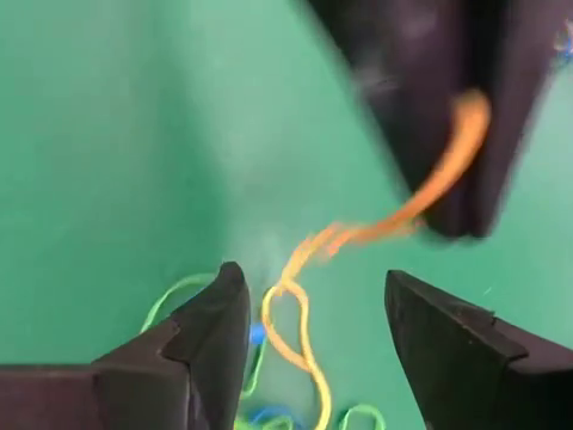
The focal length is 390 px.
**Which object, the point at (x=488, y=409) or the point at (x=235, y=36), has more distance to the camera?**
The point at (x=235, y=36).

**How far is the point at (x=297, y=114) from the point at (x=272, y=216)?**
7.5 cm.

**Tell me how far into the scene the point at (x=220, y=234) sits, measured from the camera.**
23.3 cm.

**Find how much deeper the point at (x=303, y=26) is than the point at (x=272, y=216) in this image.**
3.8 cm.

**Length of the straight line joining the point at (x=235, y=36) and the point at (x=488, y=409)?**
26.3 cm.

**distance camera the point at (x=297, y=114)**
26.6 cm.

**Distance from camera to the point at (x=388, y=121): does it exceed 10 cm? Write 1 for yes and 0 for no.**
0

